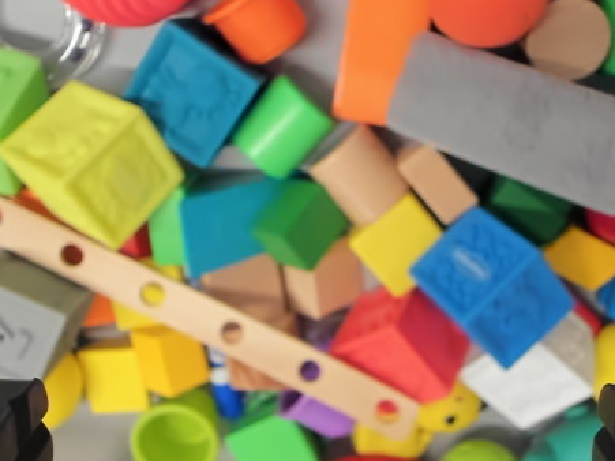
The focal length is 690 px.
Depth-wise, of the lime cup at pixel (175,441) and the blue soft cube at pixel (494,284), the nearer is the blue soft cube.
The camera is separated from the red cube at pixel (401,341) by 37.4 centimetres.
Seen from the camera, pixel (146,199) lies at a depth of 37.1 centimetres.
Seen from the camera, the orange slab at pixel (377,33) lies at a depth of 36.9 centimetres.
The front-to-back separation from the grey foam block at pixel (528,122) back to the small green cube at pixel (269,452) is 11.3 centimetres.
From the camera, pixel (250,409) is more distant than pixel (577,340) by 6.9 centimetres.
